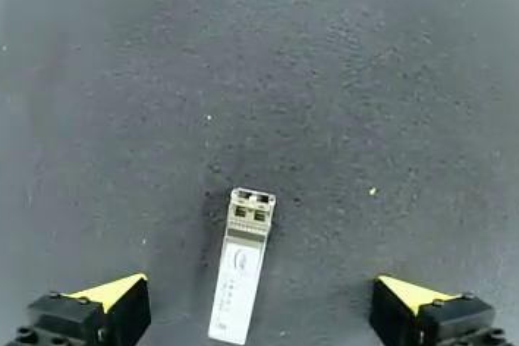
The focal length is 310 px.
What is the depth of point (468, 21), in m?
0.097
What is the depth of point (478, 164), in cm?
9.7
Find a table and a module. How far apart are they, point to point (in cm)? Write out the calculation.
Table: pixel (364, 30), depth ≈ 10.0 cm
Module: pixel (239, 264), depth ≈ 9.5 cm
Gap in the image plane ≈ 9.3 cm
Depth gap = 10.0 - 9.5 = 0.5 cm
Distance = √(gap in the image plane² + depth gap²) = √(9.3² + 0.5²) = 9.3 cm
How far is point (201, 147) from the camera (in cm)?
10.4
